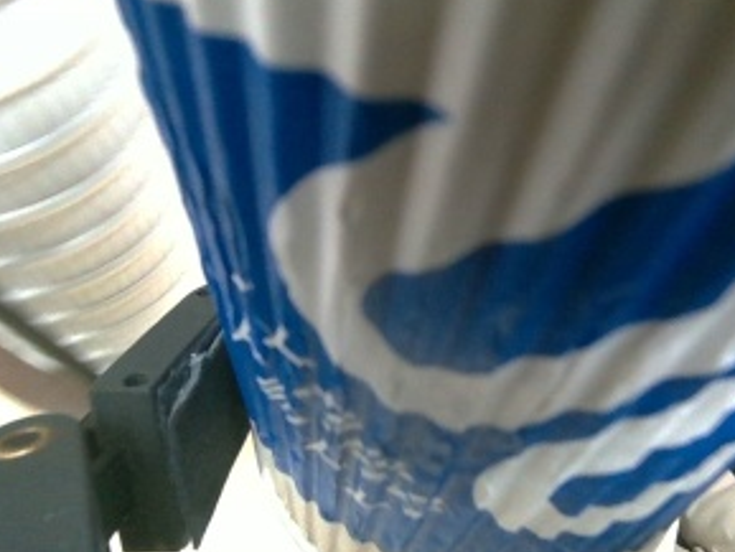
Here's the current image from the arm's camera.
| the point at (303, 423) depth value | 7 cm |
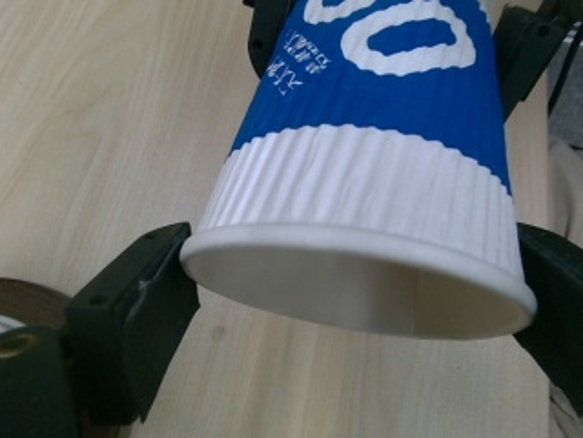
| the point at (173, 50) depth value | 22 cm |
